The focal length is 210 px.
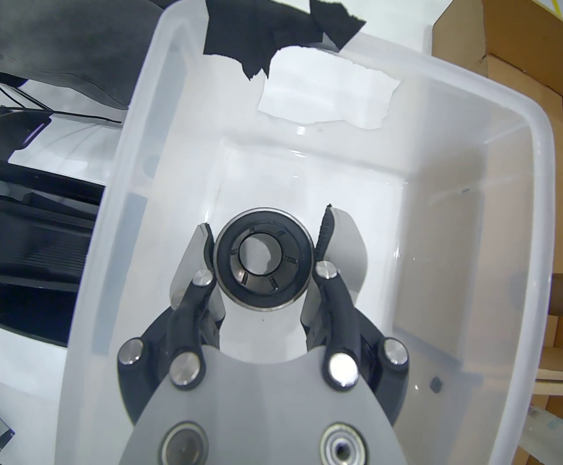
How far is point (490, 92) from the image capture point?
9.1 centimetres

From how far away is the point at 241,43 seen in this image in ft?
0.318

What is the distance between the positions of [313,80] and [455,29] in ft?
0.608

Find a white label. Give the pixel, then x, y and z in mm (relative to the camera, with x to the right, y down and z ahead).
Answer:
(325,88), at (29, -76, 113)

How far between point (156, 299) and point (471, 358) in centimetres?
21.0

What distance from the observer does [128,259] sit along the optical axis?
0.087m

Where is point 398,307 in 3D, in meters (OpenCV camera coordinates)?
(0.105, 0.068, 0.171)

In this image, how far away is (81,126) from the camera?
1.322 ft

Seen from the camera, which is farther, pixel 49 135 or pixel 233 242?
pixel 49 135

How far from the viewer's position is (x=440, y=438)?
0.351ft

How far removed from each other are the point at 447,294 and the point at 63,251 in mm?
638

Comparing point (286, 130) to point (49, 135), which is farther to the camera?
point (49, 135)

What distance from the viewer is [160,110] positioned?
0.090 m

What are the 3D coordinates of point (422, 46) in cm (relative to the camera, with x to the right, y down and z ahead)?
(16.1, -19.1, 20.5)

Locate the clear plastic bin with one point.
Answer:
(540,132)

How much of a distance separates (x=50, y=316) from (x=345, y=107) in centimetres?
62.8

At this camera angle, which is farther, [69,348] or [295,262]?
[295,262]

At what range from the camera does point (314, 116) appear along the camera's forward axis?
138mm

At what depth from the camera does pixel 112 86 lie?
1.013 ft
